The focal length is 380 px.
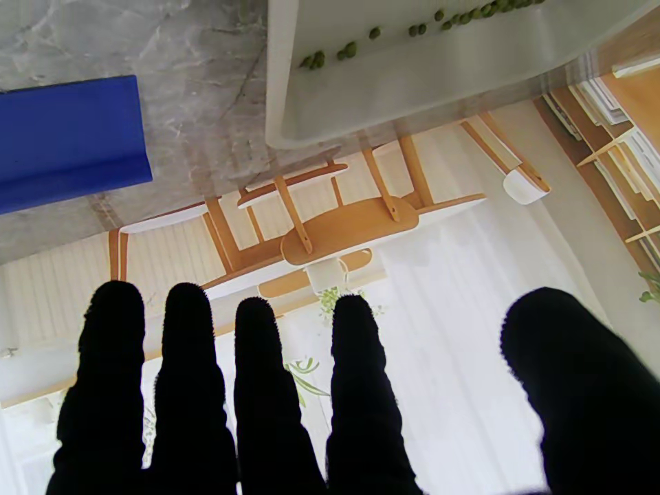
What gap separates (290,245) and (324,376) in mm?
161

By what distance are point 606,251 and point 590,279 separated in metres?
0.04

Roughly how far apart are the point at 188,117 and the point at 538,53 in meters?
0.24

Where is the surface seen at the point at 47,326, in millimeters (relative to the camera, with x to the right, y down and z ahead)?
(-348, 98, 425)

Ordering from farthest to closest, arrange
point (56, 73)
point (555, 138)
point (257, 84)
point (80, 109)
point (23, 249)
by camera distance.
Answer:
point (555, 138) → point (23, 249) → point (257, 84) → point (80, 109) → point (56, 73)

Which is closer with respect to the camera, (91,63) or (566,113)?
(91,63)

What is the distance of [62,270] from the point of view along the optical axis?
446mm

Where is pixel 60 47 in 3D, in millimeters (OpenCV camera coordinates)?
(-112, -84, 145)

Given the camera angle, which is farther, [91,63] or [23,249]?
[23,249]

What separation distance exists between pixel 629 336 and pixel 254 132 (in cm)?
47.8

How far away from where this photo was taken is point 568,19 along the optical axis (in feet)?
0.83

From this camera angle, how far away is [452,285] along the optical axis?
1.537ft

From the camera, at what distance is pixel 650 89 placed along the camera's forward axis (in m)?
0.58

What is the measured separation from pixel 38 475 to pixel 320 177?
48.8cm

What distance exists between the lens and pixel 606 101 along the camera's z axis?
56.5 centimetres

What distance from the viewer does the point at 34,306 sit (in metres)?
0.43

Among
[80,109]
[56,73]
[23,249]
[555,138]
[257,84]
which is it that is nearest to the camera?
[56,73]

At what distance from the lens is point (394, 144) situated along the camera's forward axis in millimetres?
522

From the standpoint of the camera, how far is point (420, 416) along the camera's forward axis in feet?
1.40

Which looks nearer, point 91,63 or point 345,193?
point 91,63

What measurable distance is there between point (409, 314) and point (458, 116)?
26.7 cm

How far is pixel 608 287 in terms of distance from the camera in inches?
18.87

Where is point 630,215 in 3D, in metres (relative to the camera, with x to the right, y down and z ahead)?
(0.374, -0.040, 0.509)
